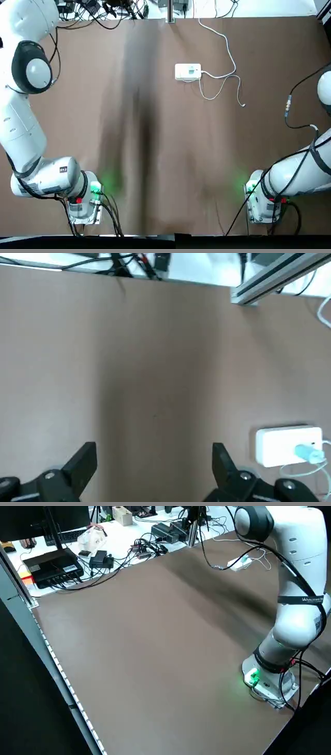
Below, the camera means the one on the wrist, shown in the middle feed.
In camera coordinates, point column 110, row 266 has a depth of 0.426 metres.
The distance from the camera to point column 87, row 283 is 0.412 metres.
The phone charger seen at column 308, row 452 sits 0.481 metres from the camera.
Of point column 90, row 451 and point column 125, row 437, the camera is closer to point column 90, row 451.
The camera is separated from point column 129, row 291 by 0.433 metres.
